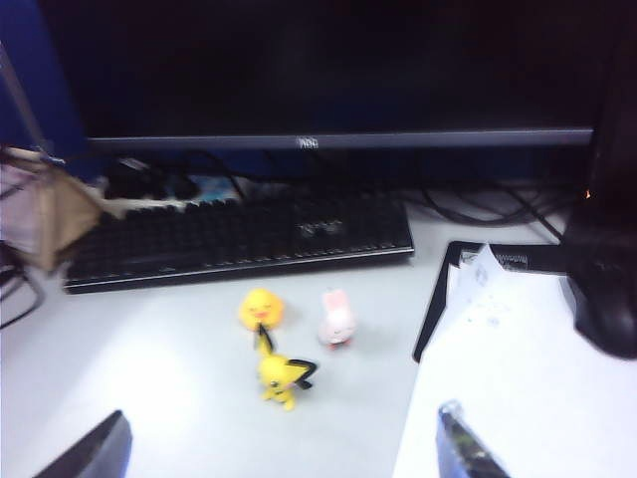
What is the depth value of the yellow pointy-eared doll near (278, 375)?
367 millimeters.

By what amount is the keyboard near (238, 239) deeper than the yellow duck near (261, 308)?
96 millimeters.

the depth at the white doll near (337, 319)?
401 millimeters.

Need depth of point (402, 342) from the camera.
442 millimeters.

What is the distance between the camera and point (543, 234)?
557 millimeters.

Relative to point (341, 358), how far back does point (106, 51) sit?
82 millimeters.

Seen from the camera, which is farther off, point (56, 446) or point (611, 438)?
Point (56, 446).

